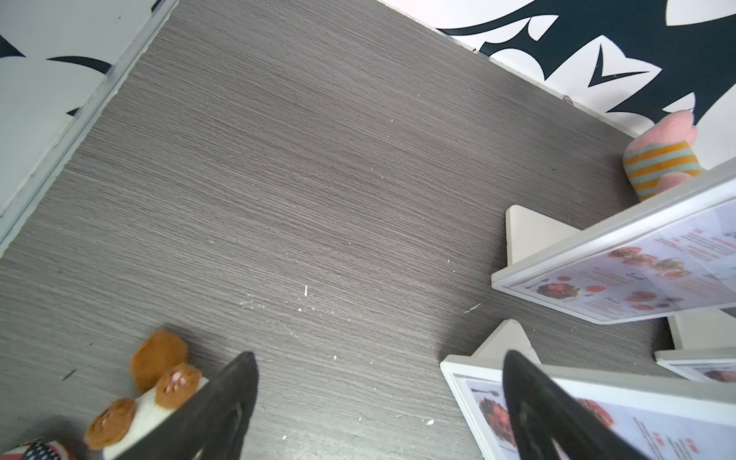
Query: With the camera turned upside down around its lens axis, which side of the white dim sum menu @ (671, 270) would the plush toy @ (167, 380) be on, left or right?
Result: Right.
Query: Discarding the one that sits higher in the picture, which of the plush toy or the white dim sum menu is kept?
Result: The plush toy.
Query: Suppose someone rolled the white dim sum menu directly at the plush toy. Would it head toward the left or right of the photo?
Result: Left.
